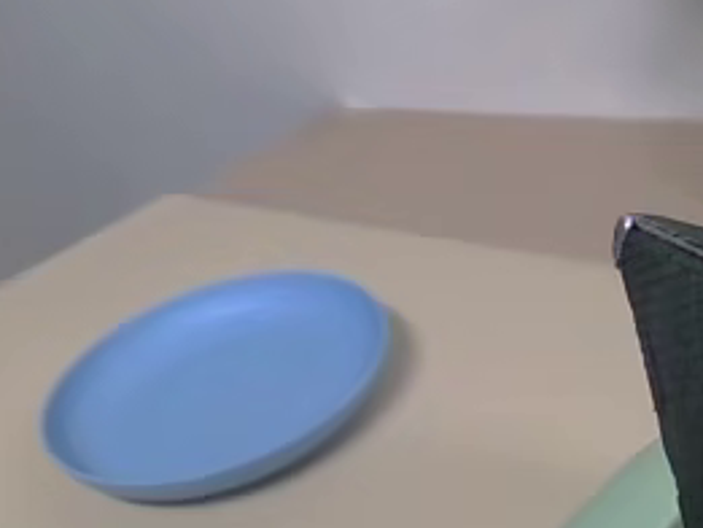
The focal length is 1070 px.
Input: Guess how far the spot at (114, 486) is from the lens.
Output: Maybe 49.9 cm.
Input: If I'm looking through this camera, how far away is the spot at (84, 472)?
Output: Its depth is about 52.1 cm.
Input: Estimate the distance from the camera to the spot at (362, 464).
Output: Around 50.1 cm.
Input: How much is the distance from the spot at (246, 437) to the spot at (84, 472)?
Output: Looks like 8.2 cm.
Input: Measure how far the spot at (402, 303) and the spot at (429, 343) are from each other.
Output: About 5.4 cm, straight-line.
